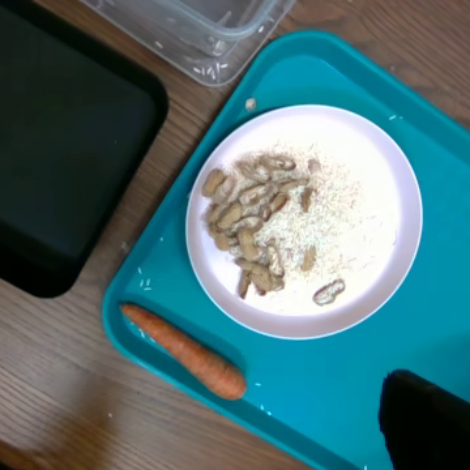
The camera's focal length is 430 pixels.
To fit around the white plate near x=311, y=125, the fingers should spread 187mm.
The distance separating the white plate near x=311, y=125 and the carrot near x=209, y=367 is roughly 211mm.
